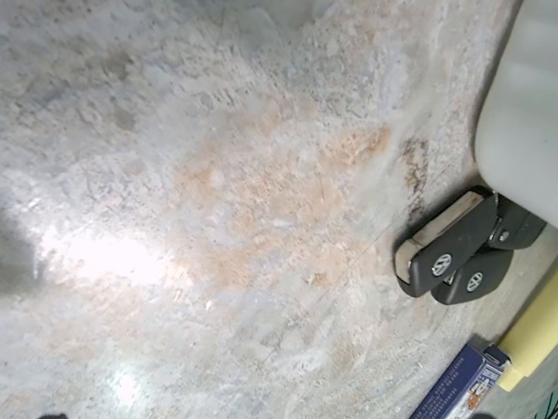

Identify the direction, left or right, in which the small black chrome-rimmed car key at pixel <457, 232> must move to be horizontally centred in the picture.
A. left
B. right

A

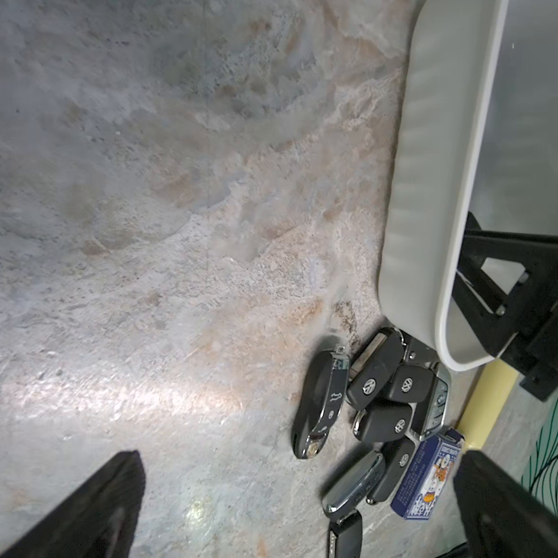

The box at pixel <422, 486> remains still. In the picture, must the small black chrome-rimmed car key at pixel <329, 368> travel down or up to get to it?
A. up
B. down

B

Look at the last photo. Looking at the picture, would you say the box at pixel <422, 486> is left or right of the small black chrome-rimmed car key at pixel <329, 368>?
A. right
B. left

A

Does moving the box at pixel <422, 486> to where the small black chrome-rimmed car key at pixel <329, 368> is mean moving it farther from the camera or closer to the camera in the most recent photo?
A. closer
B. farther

A

